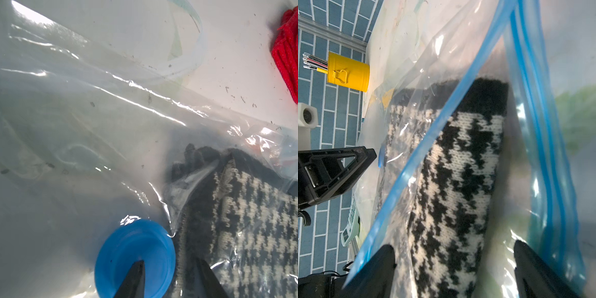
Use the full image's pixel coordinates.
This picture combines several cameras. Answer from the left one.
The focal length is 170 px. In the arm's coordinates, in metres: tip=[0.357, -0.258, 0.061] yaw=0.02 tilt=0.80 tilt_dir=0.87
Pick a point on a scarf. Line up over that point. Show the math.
Scarf: at (248, 227)
Going straight down, the gripper lands at: (138, 235)
Error right in the image ≈ 0.087 m
Error up in the image ≈ 0.001 m
Image right, in the arm's axes = (cos(yaw), sin(yaw)) = (cos(0.02), sin(0.02)) = (1.000, 0.020)
Image up, in the arm's axes = (-sin(yaw), cos(yaw)) = (-0.020, 1.000)
Move = error right × image right + error up × image up = 0.087 × (1.000, 0.020) + 0.001 × (-0.020, 1.000) = (0.087, 0.003) m
Target = tip + move = (0.357, -0.258) + (0.087, 0.003) = (0.444, -0.255) m
Distance to move = √(0.087² + 0.003²) = 0.087 m
Already lined up (within 0.02 m)? 0.087 ≥ 0.02, so no
